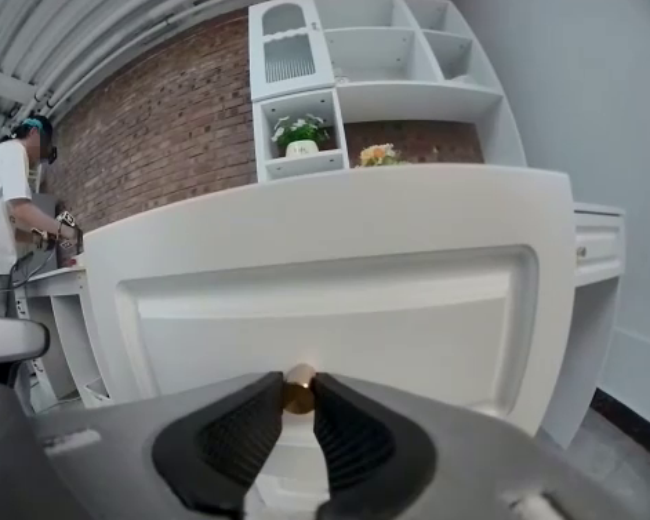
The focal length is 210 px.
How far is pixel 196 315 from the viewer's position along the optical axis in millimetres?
112

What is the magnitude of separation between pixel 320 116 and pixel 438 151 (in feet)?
1.987

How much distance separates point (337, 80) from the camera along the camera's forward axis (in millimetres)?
702

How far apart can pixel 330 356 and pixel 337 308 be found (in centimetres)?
2.8

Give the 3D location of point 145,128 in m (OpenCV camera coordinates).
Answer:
(-1.126, -0.874, 0.939)

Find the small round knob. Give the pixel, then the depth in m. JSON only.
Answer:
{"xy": [298, 392], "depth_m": 0.095}

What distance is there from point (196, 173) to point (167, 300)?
1138mm

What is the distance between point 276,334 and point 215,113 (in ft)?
4.334

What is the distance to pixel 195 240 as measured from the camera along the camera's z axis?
10.7 centimetres

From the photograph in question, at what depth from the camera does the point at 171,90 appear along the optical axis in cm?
92.5

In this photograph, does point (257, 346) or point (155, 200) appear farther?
point (155, 200)

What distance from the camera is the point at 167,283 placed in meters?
0.110

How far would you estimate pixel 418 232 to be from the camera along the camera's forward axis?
10.2 cm

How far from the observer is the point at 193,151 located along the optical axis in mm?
948

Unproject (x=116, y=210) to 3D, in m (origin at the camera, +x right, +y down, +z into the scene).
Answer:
(-1.353, -0.348, 0.971)

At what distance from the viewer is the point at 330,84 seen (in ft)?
2.004

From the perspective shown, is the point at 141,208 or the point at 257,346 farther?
the point at 141,208
